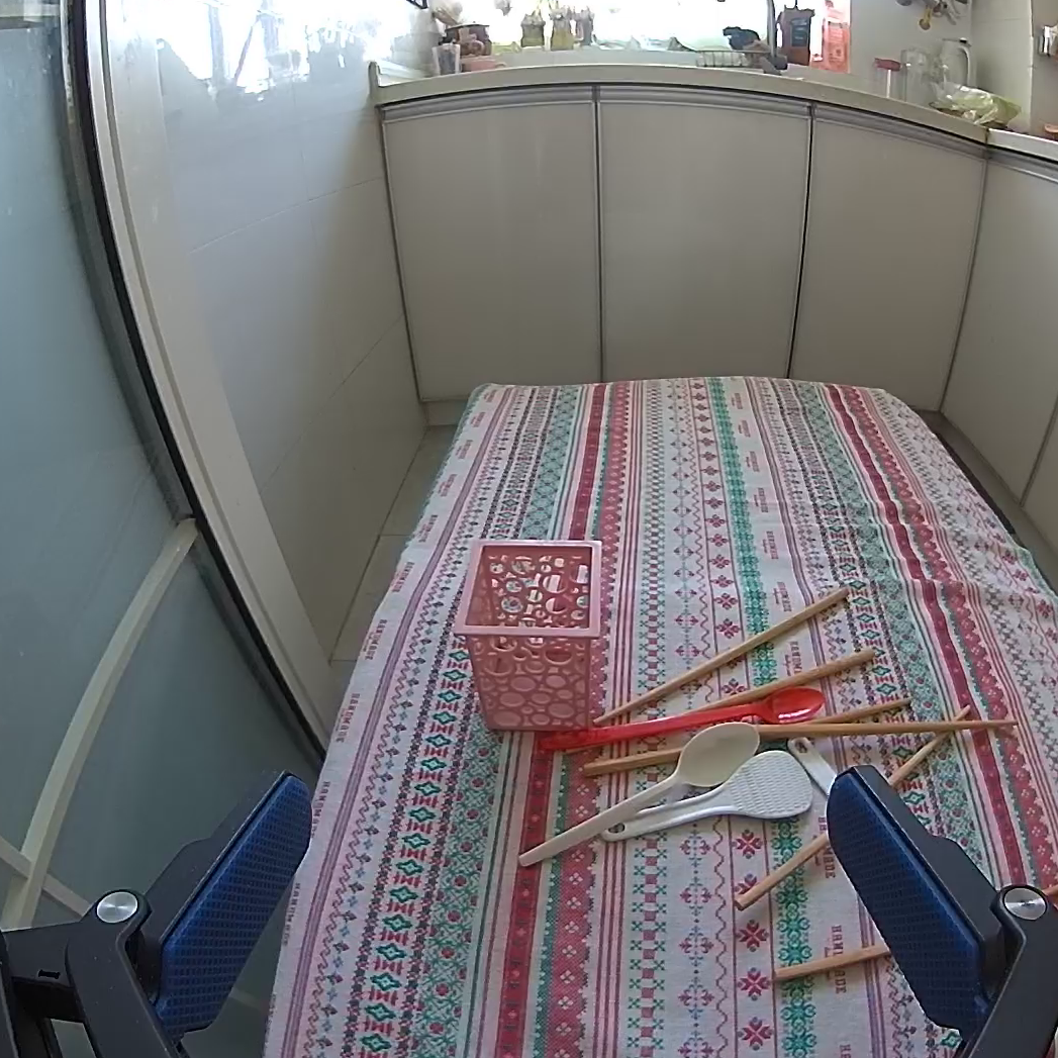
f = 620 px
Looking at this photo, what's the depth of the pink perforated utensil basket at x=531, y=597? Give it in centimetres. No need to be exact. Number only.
40
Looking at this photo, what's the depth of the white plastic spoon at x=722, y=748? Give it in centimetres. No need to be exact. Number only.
37
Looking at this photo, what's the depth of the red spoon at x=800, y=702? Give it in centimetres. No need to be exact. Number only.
40
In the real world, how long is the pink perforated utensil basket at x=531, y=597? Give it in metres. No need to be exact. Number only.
0.12
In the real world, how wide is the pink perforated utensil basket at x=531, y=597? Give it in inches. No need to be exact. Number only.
3
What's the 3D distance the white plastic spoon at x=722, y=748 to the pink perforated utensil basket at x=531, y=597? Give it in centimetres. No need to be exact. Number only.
16
